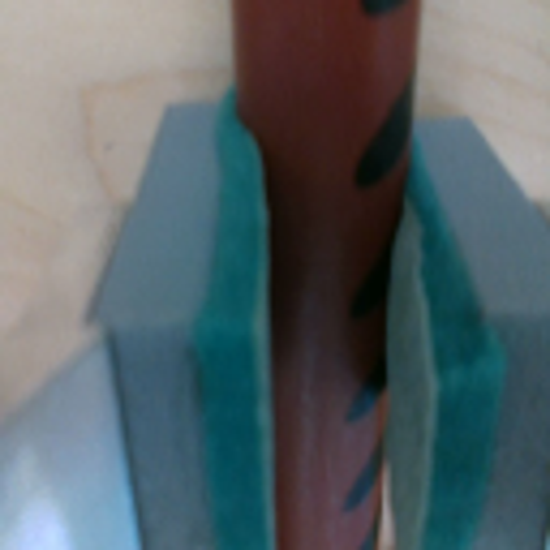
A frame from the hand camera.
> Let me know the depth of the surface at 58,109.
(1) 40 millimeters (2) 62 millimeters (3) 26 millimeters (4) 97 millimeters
(4) 97 millimeters
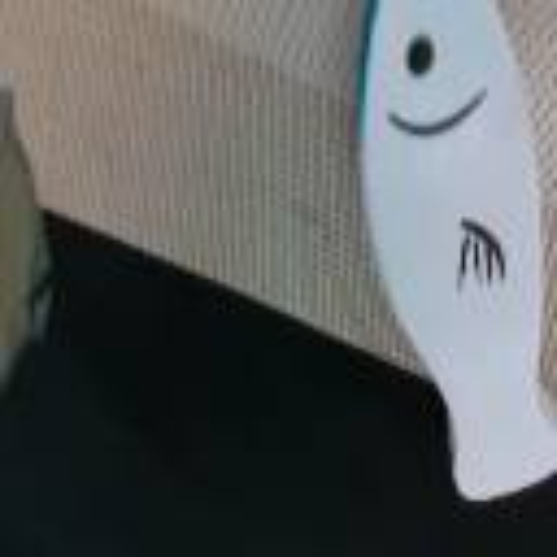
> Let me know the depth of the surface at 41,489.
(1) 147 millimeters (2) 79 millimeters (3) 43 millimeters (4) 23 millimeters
(1) 147 millimeters
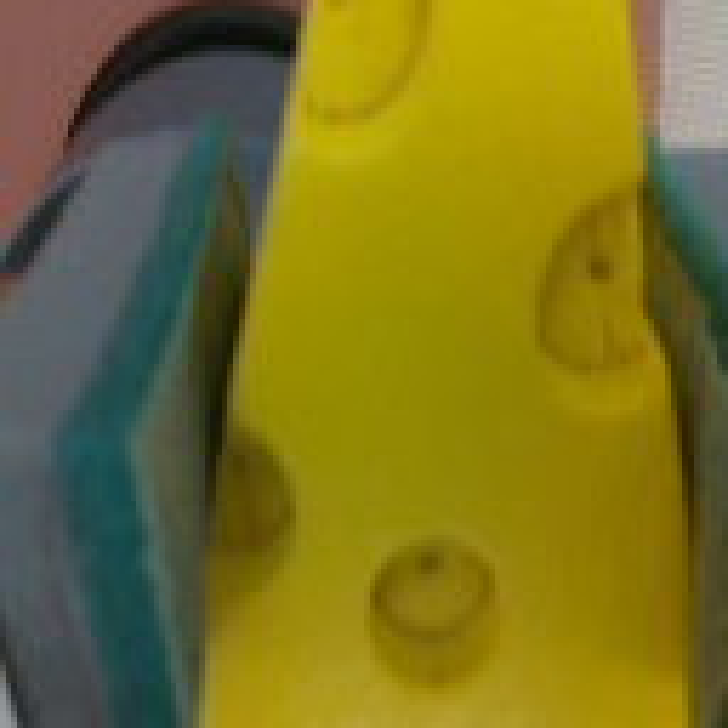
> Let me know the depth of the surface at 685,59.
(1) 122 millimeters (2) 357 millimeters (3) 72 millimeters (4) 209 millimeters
(4) 209 millimeters
